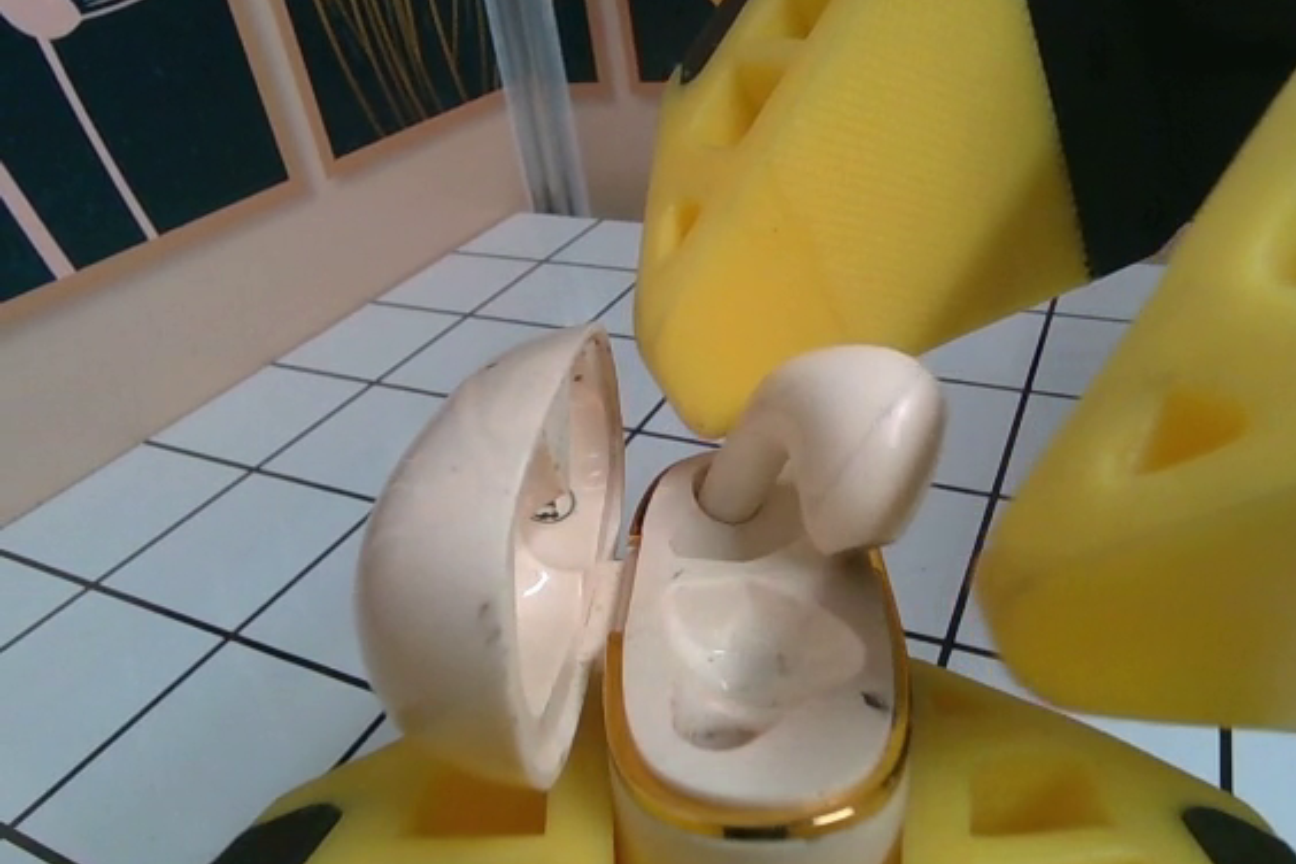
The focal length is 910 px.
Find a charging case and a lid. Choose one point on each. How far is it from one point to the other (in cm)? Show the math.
Charging case: pixel (747, 649), depth ≈ 6.7 cm
Lid: pixel (488, 575), depth ≈ 5.9 cm
Difference in the image plane ≈ 1.8 cm
Depth difference = 6.7 - 5.9 = 0.8 cm
Straight-line distance = sqrt(difference in the image plane^2 + depth difference^2) = sqrt(1.8^2 + 0.8^2) = 2.0 cm
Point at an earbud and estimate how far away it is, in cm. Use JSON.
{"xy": [851, 414], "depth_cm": 6.7}
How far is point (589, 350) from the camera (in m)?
0.08
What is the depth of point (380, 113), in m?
0.70
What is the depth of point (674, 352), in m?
0.08
